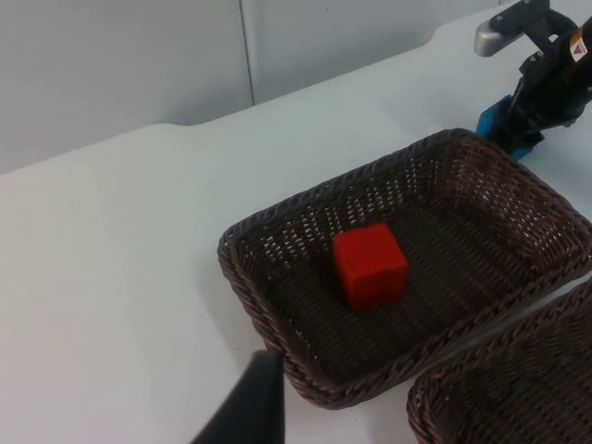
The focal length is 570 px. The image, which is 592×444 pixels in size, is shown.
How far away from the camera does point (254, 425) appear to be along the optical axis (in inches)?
3.99

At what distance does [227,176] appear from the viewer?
639 millimetres

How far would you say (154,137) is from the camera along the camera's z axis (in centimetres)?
68.5

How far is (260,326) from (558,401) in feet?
0.79

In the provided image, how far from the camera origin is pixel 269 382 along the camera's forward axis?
119 millimetres

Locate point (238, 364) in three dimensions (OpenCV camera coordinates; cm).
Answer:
(-5.3, 11.4, 49.2)

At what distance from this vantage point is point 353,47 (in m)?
0.77

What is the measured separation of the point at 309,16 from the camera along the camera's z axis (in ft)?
2.31

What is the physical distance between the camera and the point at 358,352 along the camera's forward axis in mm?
478

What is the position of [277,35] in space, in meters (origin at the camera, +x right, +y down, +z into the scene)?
(-0.028, -0.242, 0.699)

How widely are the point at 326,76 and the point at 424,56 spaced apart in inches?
5.25

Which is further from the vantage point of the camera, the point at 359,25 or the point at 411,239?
the point at 359,25

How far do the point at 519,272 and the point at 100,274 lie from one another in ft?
1.31

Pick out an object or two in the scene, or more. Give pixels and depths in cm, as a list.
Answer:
- red cube [370, 265]: 46.9 cm
- blue cube [487, 121]: 61.1 cm

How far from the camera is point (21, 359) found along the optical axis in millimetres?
501

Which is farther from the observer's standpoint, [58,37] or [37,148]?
[37,148]

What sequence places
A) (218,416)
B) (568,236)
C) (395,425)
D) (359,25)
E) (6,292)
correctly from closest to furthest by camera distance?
(218,416), (395,425), (568,236), (6,292), (359,25)

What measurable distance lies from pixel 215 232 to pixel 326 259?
0.408 feet
